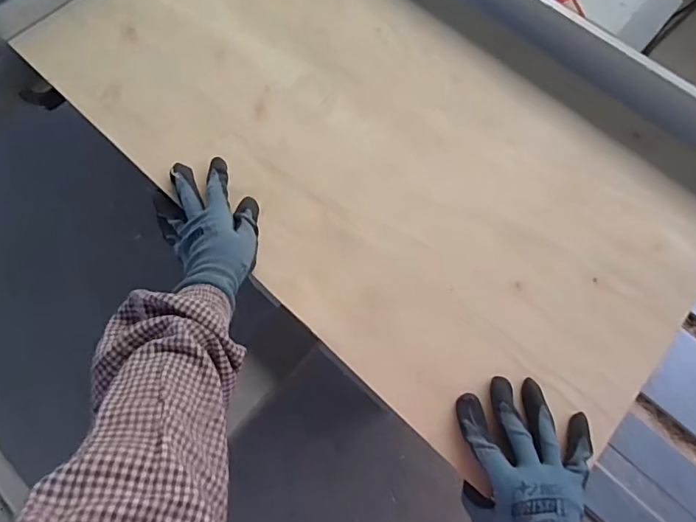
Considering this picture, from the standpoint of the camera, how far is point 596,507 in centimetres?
44.7

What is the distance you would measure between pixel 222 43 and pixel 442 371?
0.469 metres

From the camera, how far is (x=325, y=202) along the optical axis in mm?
511

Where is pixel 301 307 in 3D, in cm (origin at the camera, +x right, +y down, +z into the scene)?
(-4.6, 4.4, 47.6)

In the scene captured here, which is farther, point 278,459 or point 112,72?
point 278,459

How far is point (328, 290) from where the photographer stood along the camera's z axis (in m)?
0.481

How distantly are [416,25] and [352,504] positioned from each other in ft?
3.478

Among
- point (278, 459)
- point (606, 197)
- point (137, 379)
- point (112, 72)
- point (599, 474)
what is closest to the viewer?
point (137, 379)

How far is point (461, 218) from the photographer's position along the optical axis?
0.504 metres

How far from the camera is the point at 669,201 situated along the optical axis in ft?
1.637

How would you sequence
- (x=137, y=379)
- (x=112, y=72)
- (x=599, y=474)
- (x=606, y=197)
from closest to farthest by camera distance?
(x=137, y=379)
(x=599, y=474)
(x=606, y=197)
(x=112, y=72)

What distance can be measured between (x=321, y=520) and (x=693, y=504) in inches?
34.94

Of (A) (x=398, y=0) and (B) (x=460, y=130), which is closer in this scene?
(B) (x=460, y=130)

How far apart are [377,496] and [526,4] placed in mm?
1083

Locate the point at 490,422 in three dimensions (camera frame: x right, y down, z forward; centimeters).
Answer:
(13.1, 14.6, 44.4)

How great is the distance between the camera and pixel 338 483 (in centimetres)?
118.1

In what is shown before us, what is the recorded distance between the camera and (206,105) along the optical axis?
0.551 m

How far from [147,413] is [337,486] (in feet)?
3.207

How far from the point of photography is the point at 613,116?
546 mm

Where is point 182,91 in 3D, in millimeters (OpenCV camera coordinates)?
(-199, -205, 556)

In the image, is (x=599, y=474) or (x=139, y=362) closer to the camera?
(x=139, y=362)

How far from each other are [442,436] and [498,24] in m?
0.490

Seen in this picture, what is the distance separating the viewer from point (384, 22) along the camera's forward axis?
584 mm
